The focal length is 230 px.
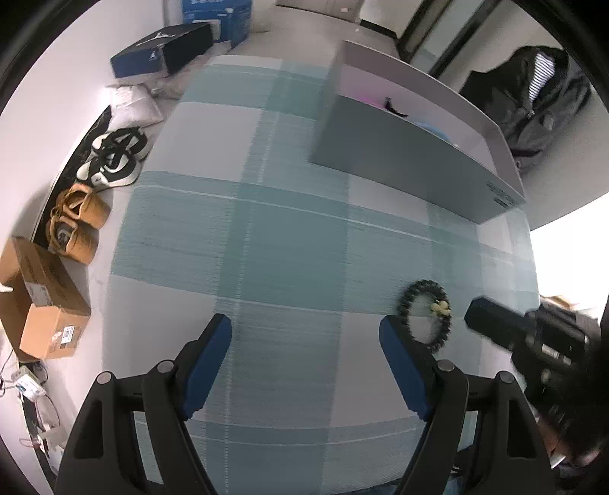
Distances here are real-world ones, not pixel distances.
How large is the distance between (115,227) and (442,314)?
0.724 meters

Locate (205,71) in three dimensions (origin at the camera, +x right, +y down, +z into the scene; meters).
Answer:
(-0.098, -0.187, 0.160)

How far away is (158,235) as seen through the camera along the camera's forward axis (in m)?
0.120

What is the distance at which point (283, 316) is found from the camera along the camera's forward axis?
0.127 meters

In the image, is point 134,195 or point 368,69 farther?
point 368,69

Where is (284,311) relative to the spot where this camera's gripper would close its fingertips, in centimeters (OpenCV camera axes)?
(-1.0, -0.6, -0.2)

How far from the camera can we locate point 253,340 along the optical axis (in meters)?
0.120

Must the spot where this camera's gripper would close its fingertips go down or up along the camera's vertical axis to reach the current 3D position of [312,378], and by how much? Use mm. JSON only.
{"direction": "down", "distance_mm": 33}

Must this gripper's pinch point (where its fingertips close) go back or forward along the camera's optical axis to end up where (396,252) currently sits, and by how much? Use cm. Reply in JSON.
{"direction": "forward", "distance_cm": 2.4}

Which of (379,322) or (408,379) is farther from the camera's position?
(379,322)

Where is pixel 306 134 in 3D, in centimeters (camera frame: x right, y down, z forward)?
(0.2, -9.6, 16.2)

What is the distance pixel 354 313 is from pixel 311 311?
2.7 centimetres

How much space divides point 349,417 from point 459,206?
18.6cm

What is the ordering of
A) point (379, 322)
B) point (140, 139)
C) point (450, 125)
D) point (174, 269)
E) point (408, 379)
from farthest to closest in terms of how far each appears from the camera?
point (140, 139) > point (450, 125) > point (379, 322) > point (174, 269) > point (408, 379)

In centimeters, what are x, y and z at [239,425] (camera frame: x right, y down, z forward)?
(-3.6, 9.4, 10.6)

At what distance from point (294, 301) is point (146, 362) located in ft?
0.311

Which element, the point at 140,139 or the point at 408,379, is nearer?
the point at 408,379

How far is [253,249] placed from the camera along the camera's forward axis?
132 millimetres

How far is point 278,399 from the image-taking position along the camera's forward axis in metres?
0.115

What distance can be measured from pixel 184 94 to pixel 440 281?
266 mm

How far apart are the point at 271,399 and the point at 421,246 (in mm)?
146

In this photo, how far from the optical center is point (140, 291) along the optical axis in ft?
0.362

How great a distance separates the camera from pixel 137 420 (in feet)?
0.291

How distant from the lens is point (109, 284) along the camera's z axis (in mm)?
105

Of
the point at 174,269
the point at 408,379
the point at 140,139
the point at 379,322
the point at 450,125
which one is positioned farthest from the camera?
the point at 140,139

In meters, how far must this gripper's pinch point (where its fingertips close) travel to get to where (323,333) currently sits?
0.014

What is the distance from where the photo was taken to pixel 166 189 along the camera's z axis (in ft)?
0.417
